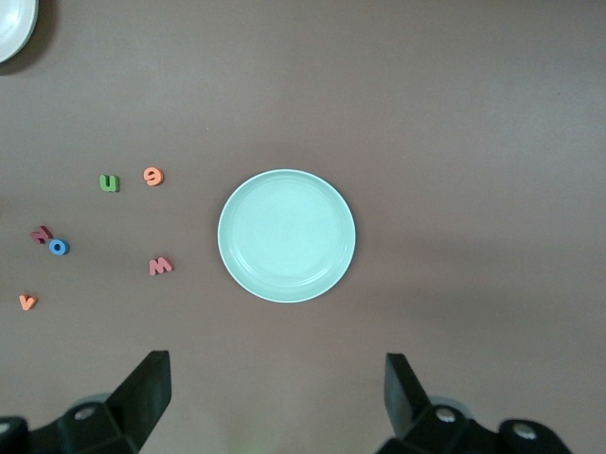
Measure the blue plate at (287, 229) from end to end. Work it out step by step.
Real span ≈ 19.8 cm
Endpoints: (218, 235), (354, 235)
Span in the image = 354 − 218 = 136 px
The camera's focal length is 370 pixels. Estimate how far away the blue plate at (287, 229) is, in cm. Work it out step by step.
Depth = focal length × real span ÷ span in the image = 370 × 19.8 ÷ 136 = 53.9 cm
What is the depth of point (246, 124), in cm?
52.0
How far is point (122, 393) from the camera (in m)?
0.12
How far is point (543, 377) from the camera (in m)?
0.59
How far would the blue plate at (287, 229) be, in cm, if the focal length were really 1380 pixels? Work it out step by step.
Depth = focal length × real span ÷ span in the image = 1380 × 19.8 ÷ 136 = 200.9 cm
